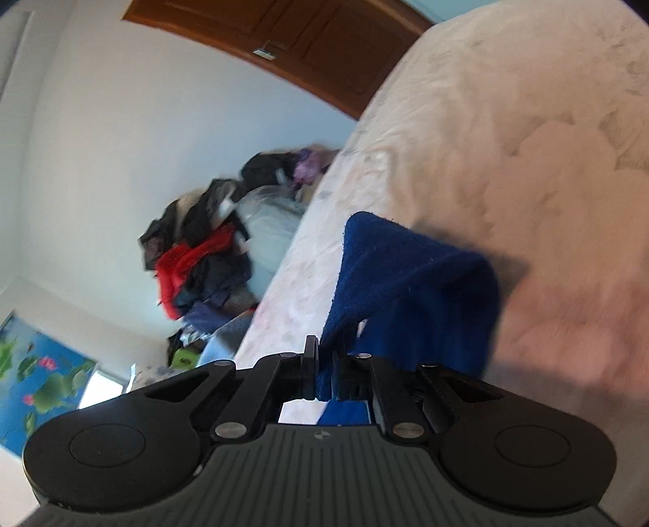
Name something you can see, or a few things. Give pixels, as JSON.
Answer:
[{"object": "bed", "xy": [527, 142]}]

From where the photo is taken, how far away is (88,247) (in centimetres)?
200.7

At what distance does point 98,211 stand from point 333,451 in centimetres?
258.1

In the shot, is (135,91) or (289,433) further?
(135,91)

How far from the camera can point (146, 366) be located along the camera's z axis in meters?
2.091

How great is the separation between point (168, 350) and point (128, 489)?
9.206ft

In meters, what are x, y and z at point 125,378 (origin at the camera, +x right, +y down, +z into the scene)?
(-1.738, 0.973, 2.125)

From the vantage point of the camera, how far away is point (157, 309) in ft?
7.885

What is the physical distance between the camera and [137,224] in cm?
197.0

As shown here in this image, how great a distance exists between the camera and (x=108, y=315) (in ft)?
7.856

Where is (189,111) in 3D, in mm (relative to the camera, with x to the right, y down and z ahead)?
(-855, -1022, 1620)

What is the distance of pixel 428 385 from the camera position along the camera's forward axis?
75mm

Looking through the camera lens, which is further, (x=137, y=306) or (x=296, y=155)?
(x=137, y=306)

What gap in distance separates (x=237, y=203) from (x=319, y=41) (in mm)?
1133

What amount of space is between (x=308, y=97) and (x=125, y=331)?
264.7cm

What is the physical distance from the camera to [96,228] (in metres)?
1.939

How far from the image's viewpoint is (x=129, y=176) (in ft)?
5.830
